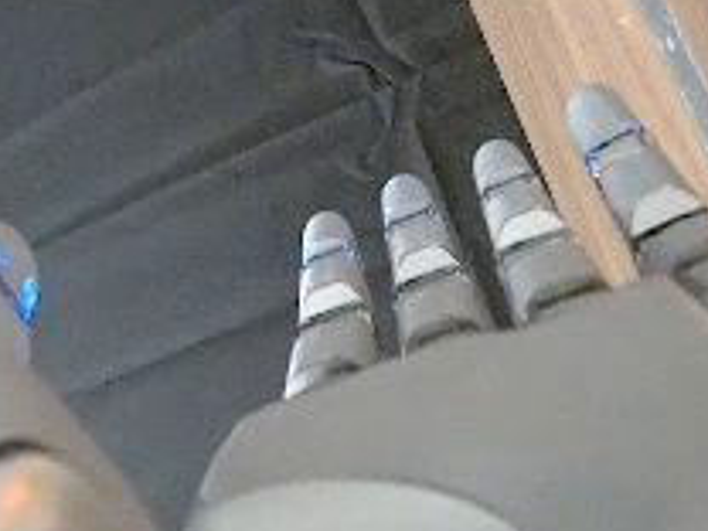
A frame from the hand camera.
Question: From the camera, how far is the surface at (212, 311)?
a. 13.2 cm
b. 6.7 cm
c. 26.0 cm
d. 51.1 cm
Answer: d.

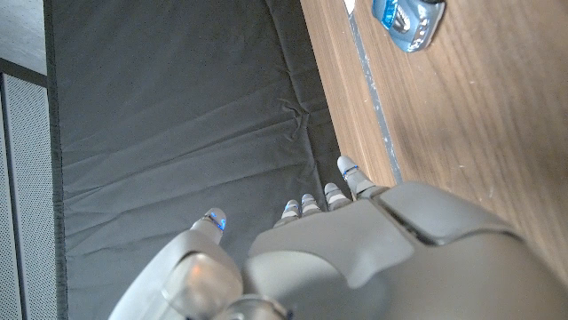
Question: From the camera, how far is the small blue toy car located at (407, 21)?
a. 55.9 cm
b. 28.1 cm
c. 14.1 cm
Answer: c.

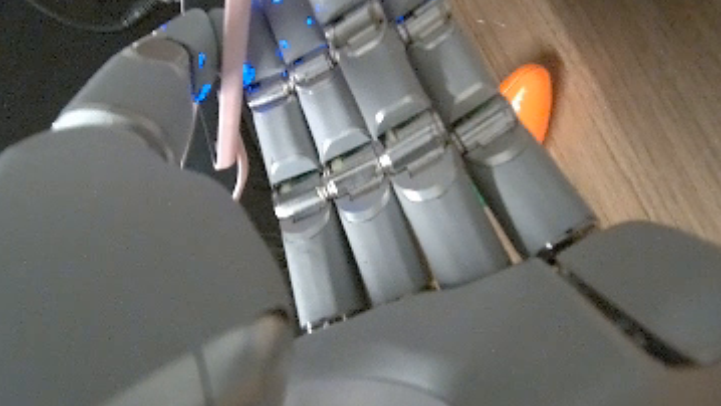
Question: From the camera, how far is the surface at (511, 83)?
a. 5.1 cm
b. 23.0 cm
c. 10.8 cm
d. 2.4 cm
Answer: b.

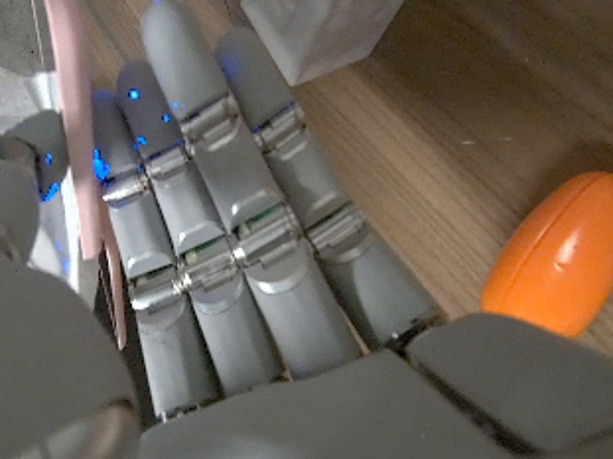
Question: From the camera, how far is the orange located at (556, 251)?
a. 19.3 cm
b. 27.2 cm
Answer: a.

